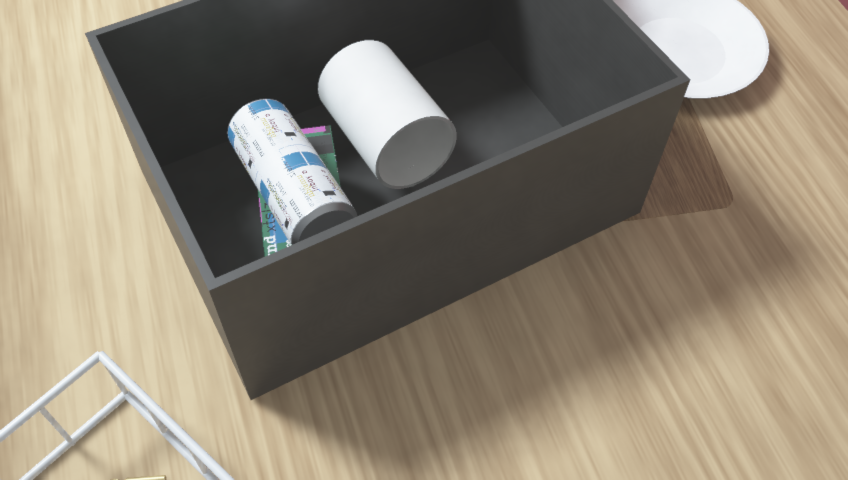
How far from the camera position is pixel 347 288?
0.622 m

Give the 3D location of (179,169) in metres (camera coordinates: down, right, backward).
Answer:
(-0.065, -0.227, -0.802)

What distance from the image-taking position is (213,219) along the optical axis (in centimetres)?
77.1

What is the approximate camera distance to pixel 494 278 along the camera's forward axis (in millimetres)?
735

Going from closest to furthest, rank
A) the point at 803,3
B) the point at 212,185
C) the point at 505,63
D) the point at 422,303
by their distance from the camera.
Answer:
the point at 422,303 → the point at 212,185 → the point at 505,63 → the point at 803,3

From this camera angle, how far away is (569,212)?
28.01 inches

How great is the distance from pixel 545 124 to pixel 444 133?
144 millimetres

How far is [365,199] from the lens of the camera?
78.6cm

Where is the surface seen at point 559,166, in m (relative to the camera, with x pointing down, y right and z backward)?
(-0.055, 0.101, -0.644)

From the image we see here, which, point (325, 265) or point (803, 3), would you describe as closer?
point (325, 265)

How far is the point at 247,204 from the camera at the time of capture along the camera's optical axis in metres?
0.781

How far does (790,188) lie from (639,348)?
0.765 ft

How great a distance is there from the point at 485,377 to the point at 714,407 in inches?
7.14

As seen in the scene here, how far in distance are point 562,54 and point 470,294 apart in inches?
9.25

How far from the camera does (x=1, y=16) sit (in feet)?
3.010

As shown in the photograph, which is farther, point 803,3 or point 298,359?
point 803,3

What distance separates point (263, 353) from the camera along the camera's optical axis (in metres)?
0.632
